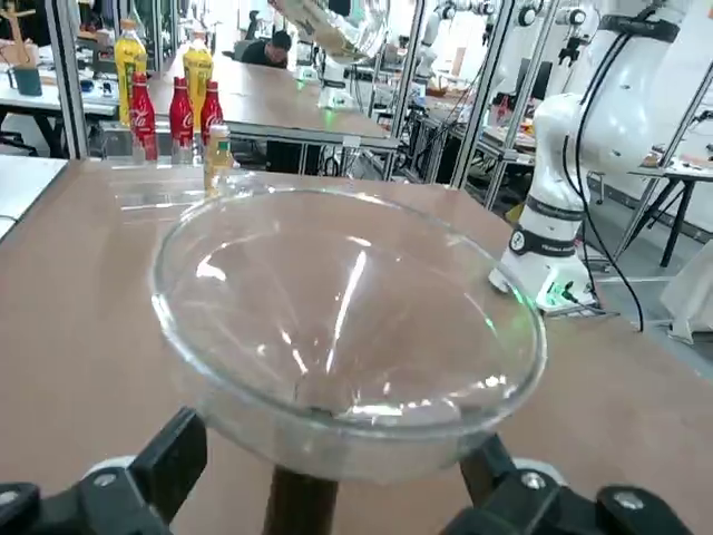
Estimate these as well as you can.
**Camera distance of the spot at (x=365, y=361)? Round it.**
0.17 m.

**Not the pixel distance, the real one: how far is the spot at (x=652, y=21) from the spot at (x=523, y=317)? Round it.**
0.71 m.

**What depth does the camera see the spot at (x=523, y=317) at? Round it.**
0.14 m.

**Which is farther out, the spot at (x=462, y=249) or the spot at (x=652, y=21)?**
The spot at (x=652, y=21).

**camera to the spot at (x=319, y=275) distance pls
Round it.**
0.18 m.

**At what distance from the camera does the spot at (x=243, y=519) appear? Round it.**
0.42 m.

**Find the depth of the spot at (x=197, y=328). Round it.**
0.14 m.

